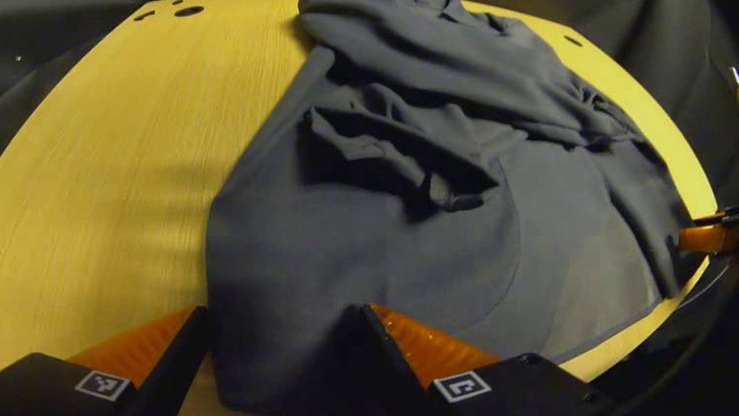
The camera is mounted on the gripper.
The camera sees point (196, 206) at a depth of 17.9 cm.
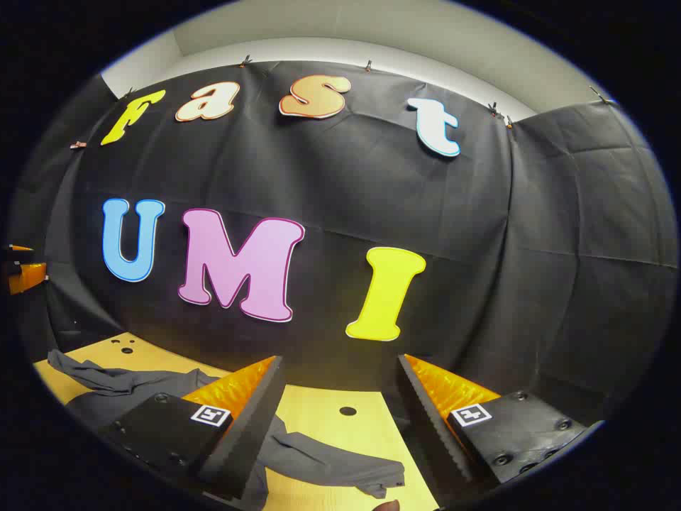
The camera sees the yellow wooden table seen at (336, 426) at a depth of 46.5 cm.
